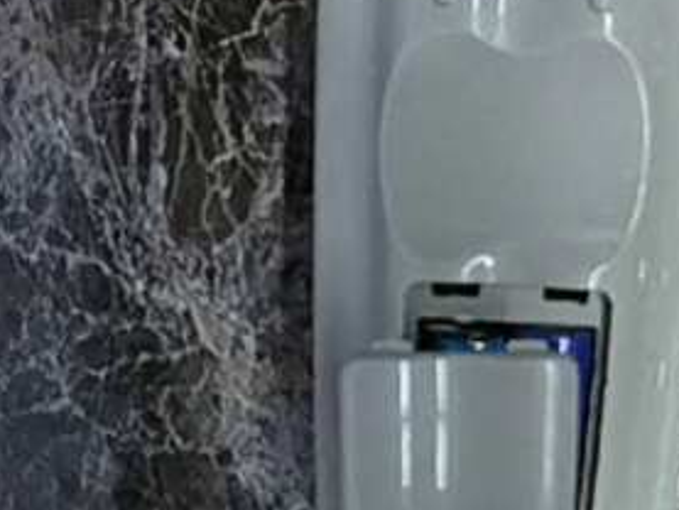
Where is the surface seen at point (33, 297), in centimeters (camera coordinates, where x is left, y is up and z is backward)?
(5.0, -0.7, -13.2)

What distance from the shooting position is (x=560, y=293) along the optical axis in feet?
0.30

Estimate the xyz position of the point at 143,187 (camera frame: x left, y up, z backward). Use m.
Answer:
(0.029, 0.010, -0.124)

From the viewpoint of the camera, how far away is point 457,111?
0.09 metres

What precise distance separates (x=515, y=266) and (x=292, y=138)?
0.04m

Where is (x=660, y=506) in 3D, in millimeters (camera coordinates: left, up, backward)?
(-41, -33, -101)

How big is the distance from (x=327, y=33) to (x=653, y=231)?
0.145 ft

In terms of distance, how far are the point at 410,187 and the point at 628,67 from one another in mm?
28

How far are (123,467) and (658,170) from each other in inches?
3.78

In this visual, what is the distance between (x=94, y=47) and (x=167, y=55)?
0.01 m

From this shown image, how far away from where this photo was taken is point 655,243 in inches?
3.61

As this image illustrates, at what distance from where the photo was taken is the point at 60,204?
0.13 m

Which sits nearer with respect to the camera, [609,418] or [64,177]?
[609,418]

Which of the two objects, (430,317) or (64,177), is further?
(64,177)

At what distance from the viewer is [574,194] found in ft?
0.30

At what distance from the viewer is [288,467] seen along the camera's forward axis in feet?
0.42

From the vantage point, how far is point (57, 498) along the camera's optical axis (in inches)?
5.47

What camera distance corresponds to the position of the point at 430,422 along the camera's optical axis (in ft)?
0.27

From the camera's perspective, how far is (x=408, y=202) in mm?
95

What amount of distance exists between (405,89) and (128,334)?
0.206 feet
